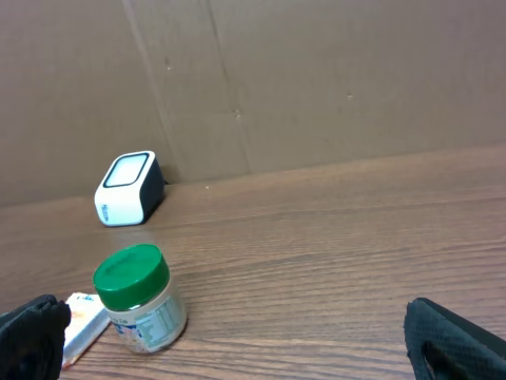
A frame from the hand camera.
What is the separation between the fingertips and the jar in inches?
8.7 inches
